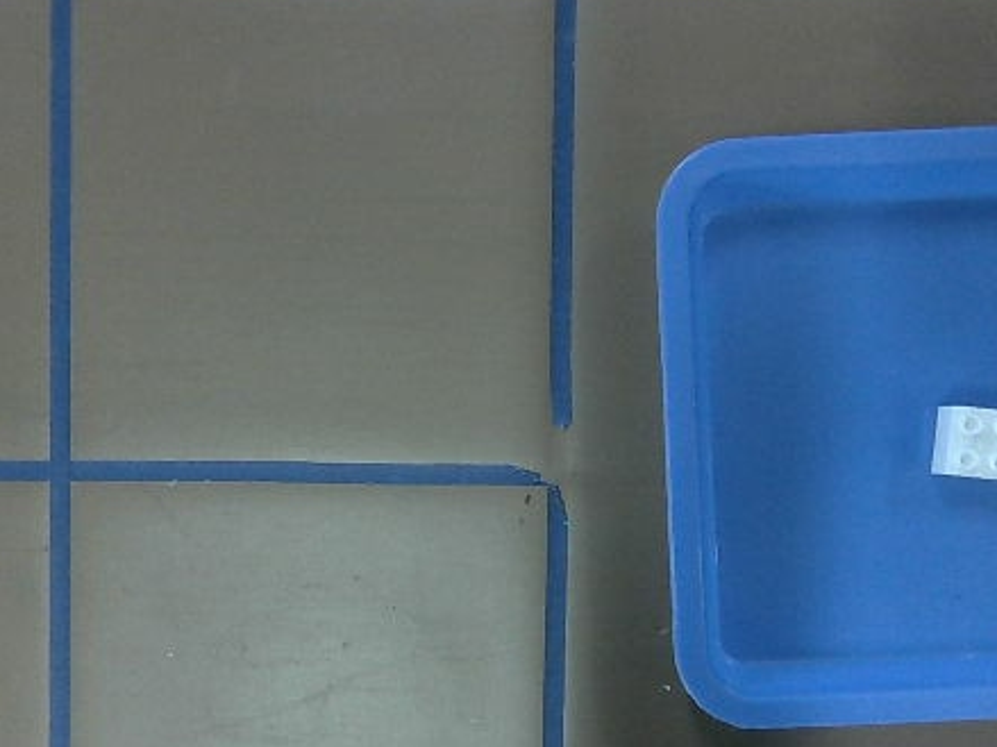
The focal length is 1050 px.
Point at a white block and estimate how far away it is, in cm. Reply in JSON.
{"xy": [975, 446], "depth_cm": 48.1}
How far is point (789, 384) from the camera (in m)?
0.500
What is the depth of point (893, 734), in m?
0.506
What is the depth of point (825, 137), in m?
0.466
